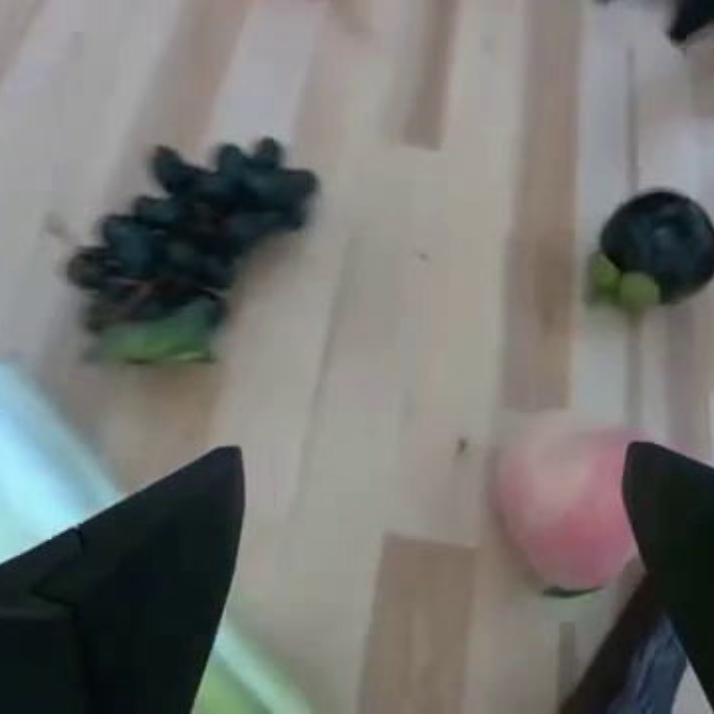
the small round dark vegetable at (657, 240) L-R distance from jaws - right by 13.8 centimeters
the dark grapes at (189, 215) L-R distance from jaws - left by 9.6 centimeters
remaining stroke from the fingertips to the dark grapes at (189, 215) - 20.1 centimeters
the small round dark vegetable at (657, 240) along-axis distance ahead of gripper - 24.3 centimeters
